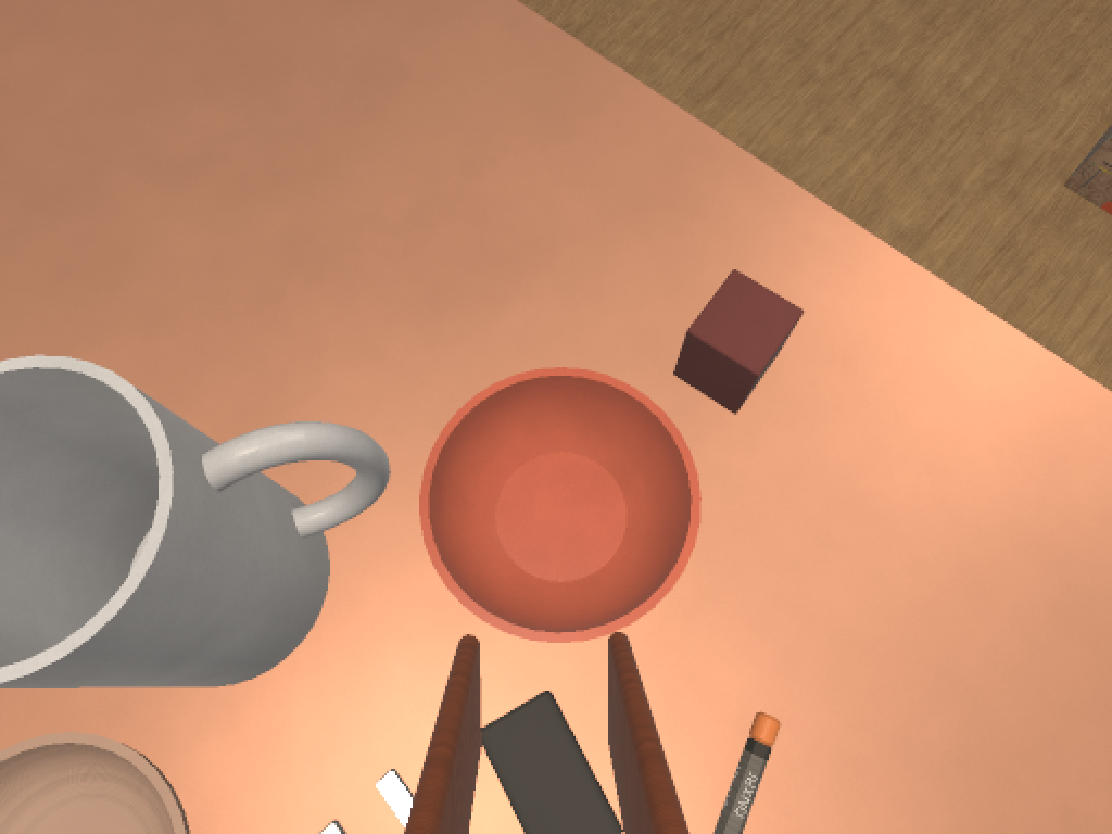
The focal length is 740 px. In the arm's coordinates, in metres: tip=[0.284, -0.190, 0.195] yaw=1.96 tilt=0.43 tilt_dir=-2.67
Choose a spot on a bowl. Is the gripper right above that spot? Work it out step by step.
Bowl: pixel (559, 504)
Where the gripper would land: (559, 689)
Gap right in the image ~ 0.002 m
Gap up in the image ~ 0.061 m
Image right, in the arm's axes = (cos(yaw), sin(yaw)) = (cos(1.96), sin(1.96)) = (-0.379, 0.925)
Image up, in the arm's axes = (-sin(yaw), cos(yaw)) = (-0.925, -0.379)
Move = gap right * image right + gap up * image up = 0.002 * (-0.379, 0.925) + 0.061 * (-0.925, -0.379) = (-0.057, -0.021) m
New position = tip + move = (0.284, -0.190) + (-0.057, -0.021) = (0.227, -0.211) m
Distance to move = sqrt((-0.057)**2 + (-0.021)**2) = 0.061 m
Lined up (within 0.02 m)? 0.061 >= 0.02, so no
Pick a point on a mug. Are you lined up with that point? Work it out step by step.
Mug: pixel (203, 550)
Where the gripper would land: (559, 689)
Gap right in the image ~ -0.080 m
Gap up in the image ~ 0.033 m
Image right, in the arm's axes = (cos(yaw), sin(yaw)) = (cos(1.96), sin(1.96)) = (-0.379, 0.925)
Image up, in the arm's axes = (-sin(yaw), cos(yaw)) = (-0.925, -0.379)
Move = gap right * image right + gap up * image up = -0.080 * (-0.379, 0.925) + 0.033 * (-0.925, -0.379) = (0.000, -0.087) m
New position = tip + move = (0.284, -0.190) + (0.000, -0.087) = (0.284, -0.277) m
Distance to move = sqrt(0.000**2 + (-0.087)**2) = 0.087 m
Lined up (within 0.02 m)? 0.087 >= 0.02, so no
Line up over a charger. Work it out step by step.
Charger: pixel (546, 772)
Where the gripper would land: (559, 689)
Gap right in the image ~ -0.004 m
Gap up in the image ~ -0.022 m
Image right, in the arm's axes = (cos(yaw), sin(yaw)) = (cos(1.96), sin(1.96)) = (-0.379, 0.925)
Image up, in the arm's axes = (-sin(yaw), cos(yaw)) = (-0.925, -0.379)
Move = gap right * image right + gap up * image up = -0.004 * (-0.379, 0.925) + (-0.022) * (-0.925, -0.379) = (0.022, 0.005) m
New position = tip + move = (0.284, -0.190) + (0.022, 0.005) = (0.306, -0.185) m
Distance to move = sqrt(0.022**2 + 0.005**2) = 0.023 m
Lined up to begin with (within 0.02 m)? 0.023 >= 0.02, so no
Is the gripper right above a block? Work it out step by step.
Block: pixel (735, 339)
Where the gripper would land: (559, 689)
Gap right in the image ~ 0.061 m
Gap up in the image ~ 0.108 m
Image right, in the arm's axes = (cos(yaw), sin(yaw)) = (cos(1.96), sin(1.96)) = (-0.379, 0.925)
Image up, in the arm's axes = (-sin(yaw), cos(yaw)) = (-0.925, -0.379)
Move = gap right * image right + gap up * image up = 0.061 * (-0.379, 0.925) + 0.108 * (-0.925, -0.379) = (-0.123, 0.015) m
New position = tip + move = (0.284, -0.190) + (-0.123, 0.015) = (0.161, -0.175) m
Distance to move = sqrt((-0.123)**2 + 0.015**2) = 0.124 m
Lined up (within 0.02 m)? 0.124 >= 0.02, so no
